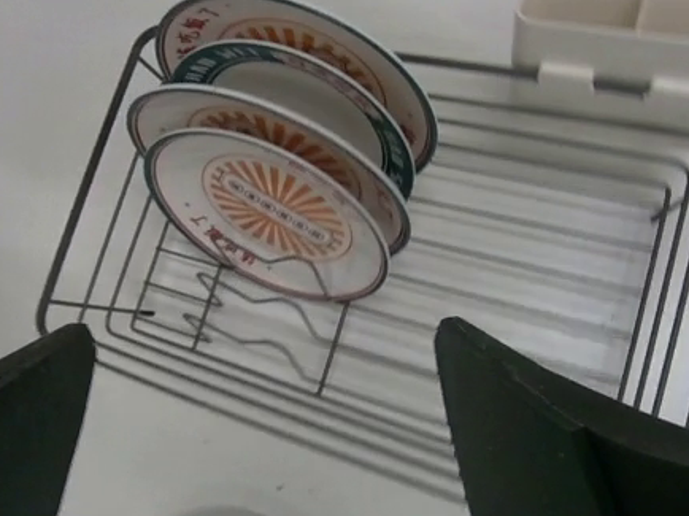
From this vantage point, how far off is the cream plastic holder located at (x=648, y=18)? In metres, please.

~0.36 metres.

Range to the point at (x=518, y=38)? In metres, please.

~0.37 metres.

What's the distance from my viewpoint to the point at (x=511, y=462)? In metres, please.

~0.10 metres.

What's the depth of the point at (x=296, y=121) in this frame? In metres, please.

~0.34 metres.

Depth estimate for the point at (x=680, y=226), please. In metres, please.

~0.45 metres.

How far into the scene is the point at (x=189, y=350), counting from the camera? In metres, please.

~0.51 metres.

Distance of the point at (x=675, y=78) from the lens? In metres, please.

~0.36 metres.

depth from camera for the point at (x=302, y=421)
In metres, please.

~0.48 metres.

